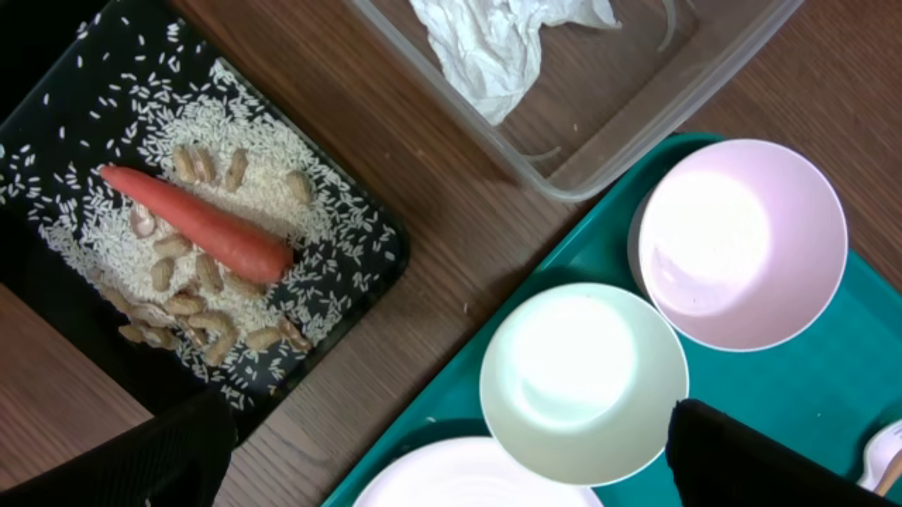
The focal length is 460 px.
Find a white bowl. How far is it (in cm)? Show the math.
Position in the image: (584, 380)
Opposite edges: (541, 475), (623, 291)
Span in pixels = sqrt((623 - 541)^2 + (475 - 291)^2) = 201 px
Actual span: about 11.7 cm
Depth = focal length * actual span / span in pixels = 460 * 11.7 / 201 = 26.8 cm
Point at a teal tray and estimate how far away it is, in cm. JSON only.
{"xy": [812, 389], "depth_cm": 30.7}
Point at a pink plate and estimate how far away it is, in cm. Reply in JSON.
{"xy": [458, 472], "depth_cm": 30.6}
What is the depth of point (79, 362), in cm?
31.0
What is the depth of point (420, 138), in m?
0.30
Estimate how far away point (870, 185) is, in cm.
30.1
